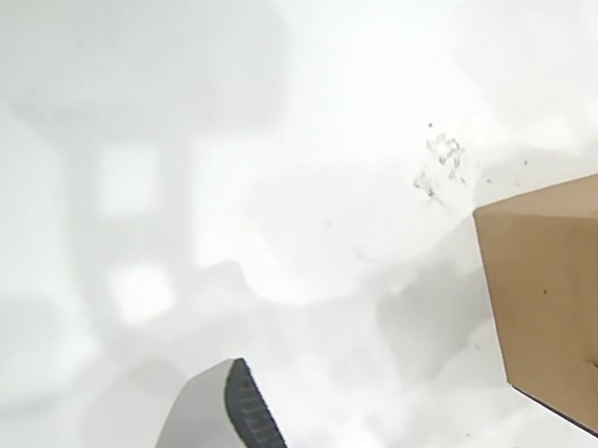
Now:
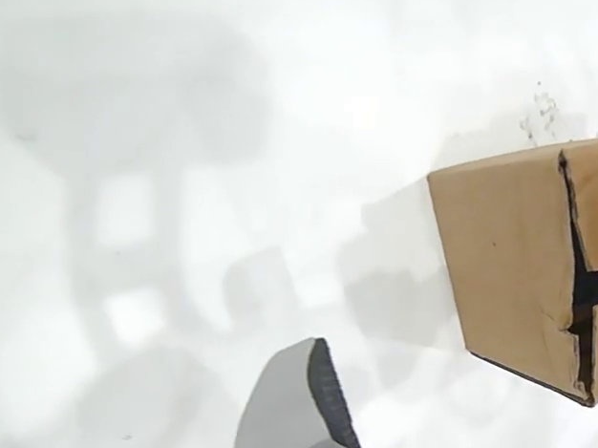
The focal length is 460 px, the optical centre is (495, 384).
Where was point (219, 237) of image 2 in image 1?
[67, 426]
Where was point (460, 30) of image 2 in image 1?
[298, 99]
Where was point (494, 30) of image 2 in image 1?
[347, 83]
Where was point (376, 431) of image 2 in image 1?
out of view
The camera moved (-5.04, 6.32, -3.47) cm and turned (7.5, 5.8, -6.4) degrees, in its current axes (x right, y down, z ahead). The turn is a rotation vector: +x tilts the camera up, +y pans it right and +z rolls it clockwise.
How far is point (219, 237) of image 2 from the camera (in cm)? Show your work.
Same point in image 1: (67, 426)
Lens distortion: too large to triangulate
Estimated depth ≈ 15.1 cm
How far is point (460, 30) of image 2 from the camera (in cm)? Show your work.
Same point in image 1: (298, 99)
Lens distortion: too large to triangulate
Estimated depth ≈ 17.2 cm
